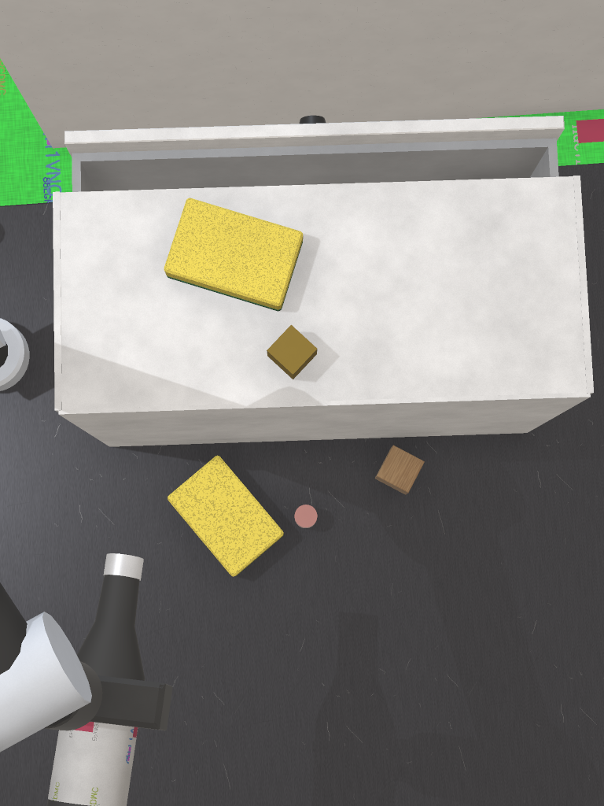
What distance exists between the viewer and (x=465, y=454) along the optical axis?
140.3cm

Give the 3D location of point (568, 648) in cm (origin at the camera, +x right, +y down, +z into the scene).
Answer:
(28.7, 26.5, 137.7)

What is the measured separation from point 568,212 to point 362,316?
205 millimetres

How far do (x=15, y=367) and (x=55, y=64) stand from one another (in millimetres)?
709

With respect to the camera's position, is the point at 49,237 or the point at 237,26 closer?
the point at 49,237

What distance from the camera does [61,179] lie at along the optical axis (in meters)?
2.268

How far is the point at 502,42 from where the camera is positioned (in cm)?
195.4

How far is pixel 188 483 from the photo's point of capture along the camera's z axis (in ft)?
4.452

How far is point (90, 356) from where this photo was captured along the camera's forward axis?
110.6cm

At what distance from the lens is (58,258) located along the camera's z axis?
1116 millimetres

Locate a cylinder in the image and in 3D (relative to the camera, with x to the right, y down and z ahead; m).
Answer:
(305, 516), at (0.004, 0.121, 1.360)

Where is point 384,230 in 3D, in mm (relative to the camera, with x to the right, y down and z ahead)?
(73, -151, 1121)

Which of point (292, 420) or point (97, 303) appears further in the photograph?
point (292, 420)

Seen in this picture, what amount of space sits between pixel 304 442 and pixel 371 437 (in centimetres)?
7.4

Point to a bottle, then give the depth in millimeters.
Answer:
(109, 652), 988 millimeters

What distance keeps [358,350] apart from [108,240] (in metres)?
0.239

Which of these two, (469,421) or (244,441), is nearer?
(469,421)

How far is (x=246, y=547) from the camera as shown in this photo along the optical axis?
1349 millimetres

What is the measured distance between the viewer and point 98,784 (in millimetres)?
958
